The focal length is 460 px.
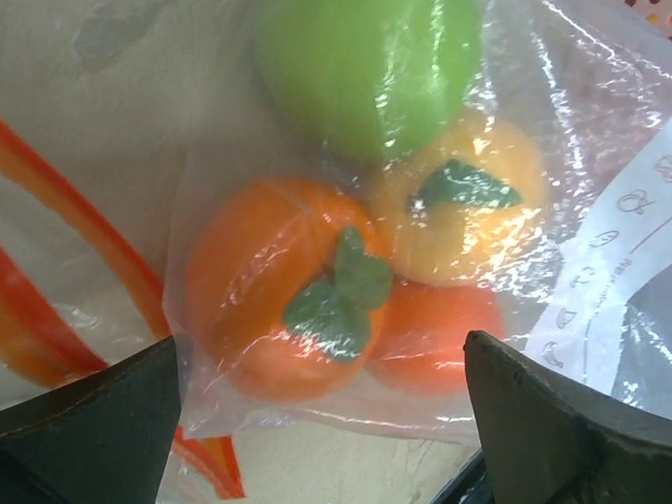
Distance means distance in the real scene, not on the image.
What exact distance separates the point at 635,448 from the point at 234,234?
123mm

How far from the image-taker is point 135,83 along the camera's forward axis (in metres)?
0.159

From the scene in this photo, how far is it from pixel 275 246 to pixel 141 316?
6.9 centimetres

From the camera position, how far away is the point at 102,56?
15.1cm

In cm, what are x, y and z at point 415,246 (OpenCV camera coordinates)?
(3.1, -0.2, 18.0)

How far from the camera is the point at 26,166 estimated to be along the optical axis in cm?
14.4

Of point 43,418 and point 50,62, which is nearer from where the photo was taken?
point 43,418

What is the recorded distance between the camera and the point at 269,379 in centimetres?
15.0

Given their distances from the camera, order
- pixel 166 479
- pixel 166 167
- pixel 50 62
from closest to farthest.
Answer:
pixel 50 62
pixel 166 167
pixel 166 479

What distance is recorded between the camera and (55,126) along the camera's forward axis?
147 mm

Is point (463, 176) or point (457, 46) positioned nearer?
point (457, 46)

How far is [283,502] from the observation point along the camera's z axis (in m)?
0.259

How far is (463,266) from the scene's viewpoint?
183 mm

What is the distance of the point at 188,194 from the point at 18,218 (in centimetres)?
5.6

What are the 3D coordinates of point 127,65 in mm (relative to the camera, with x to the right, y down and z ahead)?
(-70, -62, 156)

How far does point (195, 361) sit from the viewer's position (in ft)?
0.500

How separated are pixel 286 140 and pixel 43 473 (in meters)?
0.156

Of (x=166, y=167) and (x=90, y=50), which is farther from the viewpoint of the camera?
(x=166, y=167)

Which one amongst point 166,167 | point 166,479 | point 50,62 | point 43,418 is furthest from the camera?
point 166,479

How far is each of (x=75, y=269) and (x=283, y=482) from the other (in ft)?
0.547

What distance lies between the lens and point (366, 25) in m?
0.144

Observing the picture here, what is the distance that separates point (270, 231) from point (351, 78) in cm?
5.6

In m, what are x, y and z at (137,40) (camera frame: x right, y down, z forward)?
(-0.066, -0.071, 0.157)
